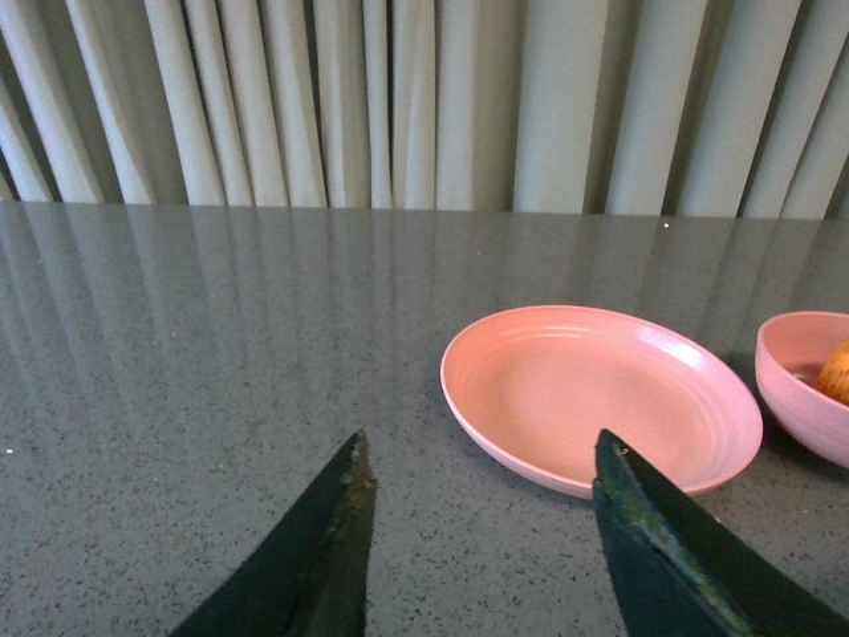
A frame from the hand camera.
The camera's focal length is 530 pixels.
**Question:** How much left-right adjustment before the fingers are lined up with the plate @ [540, 377]? Use mm.
**Answer:** right 74 mm

**Question:** how far left or right do the fingers have to go to be in line with the bowl @ [797, 341]
Use mm.
**Answer:** right 253 mm

**Question:** How much more forward travel do the fingers need to be level with the plate @ [540, 377]? Use mm.
**Answer:** 231 mm

**Question:** Measured only along the gripper's pointing direction, how far away from the fingertips is the bowl @ [797, 341]? Use mm.
**Answer:** 235 mm

